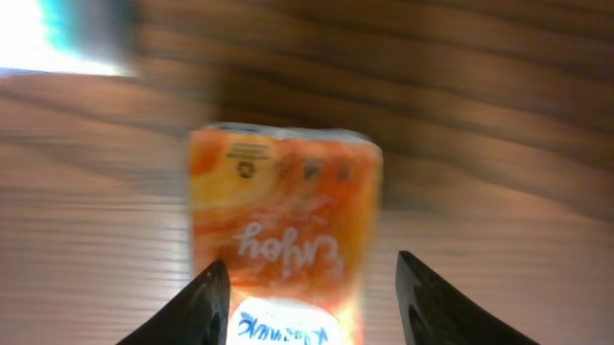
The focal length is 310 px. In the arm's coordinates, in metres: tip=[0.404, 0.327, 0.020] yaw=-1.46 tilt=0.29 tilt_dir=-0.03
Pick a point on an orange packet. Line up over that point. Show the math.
Orange packet: pixel (283, 230)
Going straight down, the gripper lands at: (303, 279)
Error right in the image ≈ -0.005 m
Error up in the image ≈ 0.016 m
Image right, in the arm's axes = (cos(yaw), sin(yaw)) = (cos(-1.46), sin(-1.46)) = (0.111, -0.994)
Image up, in the arm's axes = (-sin(yaw), cos(yaw)) = (0.994, 0.111)
Move = error right × image right + error up × image up = -0.005 × (0.111, -0.994) + 0.016 × (0.994, 0.111) = (0.015, 0.007) m
Target = tip + move = (0.404, 0.327) + (0.015, 0.007) = (0.419, 0.334) m
Length of the move = √(0.015² + 0.007²) = 0.017 m
Lined up to begin with (within 0.02 m)? 0.017 < 0.02, so yes
